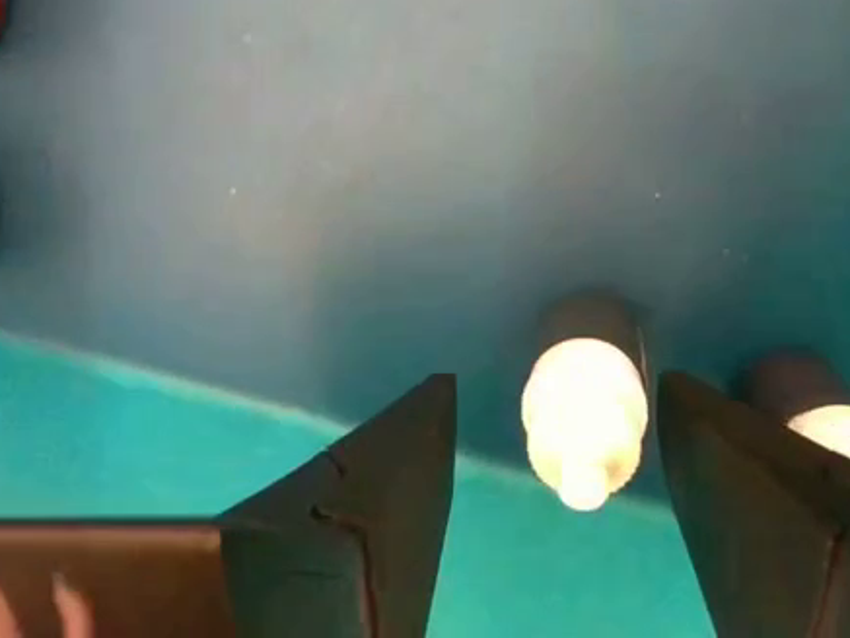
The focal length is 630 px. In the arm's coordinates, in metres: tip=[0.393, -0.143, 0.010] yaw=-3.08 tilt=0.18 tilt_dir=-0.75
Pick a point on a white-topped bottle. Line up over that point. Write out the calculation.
White-topped bottle: pixel (582, 415)
Where the gripper would land: (562, 403)
Offset right in the picture ≈ 0.004 m
Offset up in the picture ≈ 0.009 m
Picture right, in the arm's axes = (cos(yaw), sin(yaw)) = (cos(-3.08), sin(-3.08)) = (-0.998, -0.062)
Picture up, in the arm's axes = (-sin(yaw), cos(yaw)) = (0.062, -0.998)
Move = offset right × picture right + offset up × picture up = 0.004 × (-0.998, -0.062) + 0.009 × (0.062, -0.998) = (-0.003, -0.009) m
Goal = tip + move = (0.393, -0.143) + (-0.003, -0.009) = (0.390, -0.152) m
Length of the move = √((-0.003)² + (-0.009)²) = 0.009 m
Lined up to begin with (within 0.02 m)? 0.009 < 0.02, so yes
